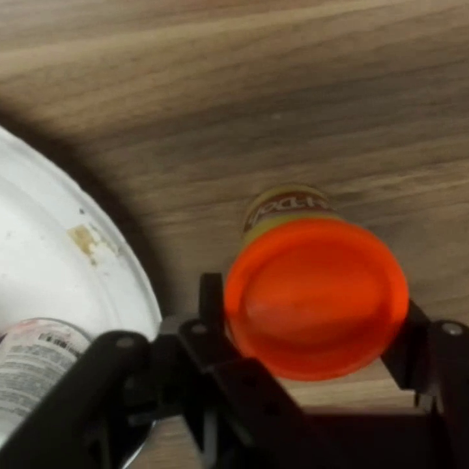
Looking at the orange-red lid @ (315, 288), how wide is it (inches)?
~2.0 inches
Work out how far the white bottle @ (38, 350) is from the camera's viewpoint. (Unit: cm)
~18.4 centimeters
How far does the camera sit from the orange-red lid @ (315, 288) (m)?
~0.134 meters
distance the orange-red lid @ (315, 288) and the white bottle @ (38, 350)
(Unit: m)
~0.112 meters
